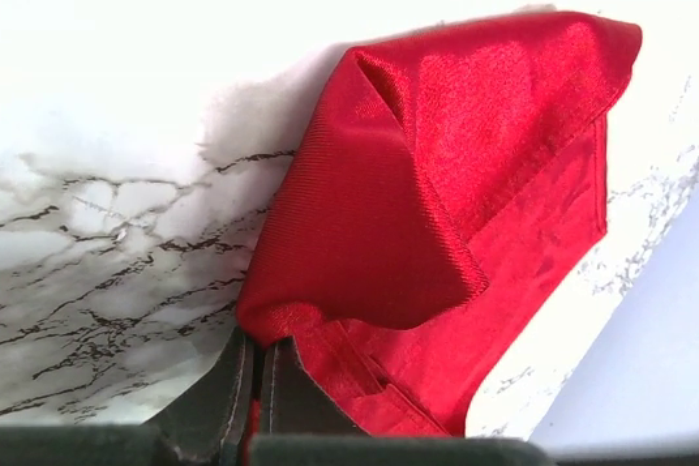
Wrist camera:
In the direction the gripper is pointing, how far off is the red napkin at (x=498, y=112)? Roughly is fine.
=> 3 in
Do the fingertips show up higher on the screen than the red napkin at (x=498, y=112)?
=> no
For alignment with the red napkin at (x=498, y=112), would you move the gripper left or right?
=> right
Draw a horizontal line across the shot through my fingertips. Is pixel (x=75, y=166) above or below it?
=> above
